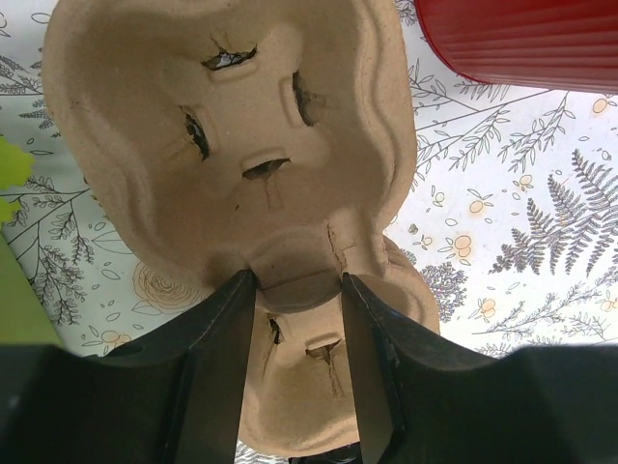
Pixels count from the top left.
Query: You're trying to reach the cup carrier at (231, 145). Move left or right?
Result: Left
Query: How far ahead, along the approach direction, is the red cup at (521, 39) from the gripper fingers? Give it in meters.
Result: 0.051 meters
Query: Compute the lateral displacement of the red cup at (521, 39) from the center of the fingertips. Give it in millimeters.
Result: Right 76 millimeters
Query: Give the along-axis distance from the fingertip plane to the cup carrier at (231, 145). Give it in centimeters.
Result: 3.8 centimeters
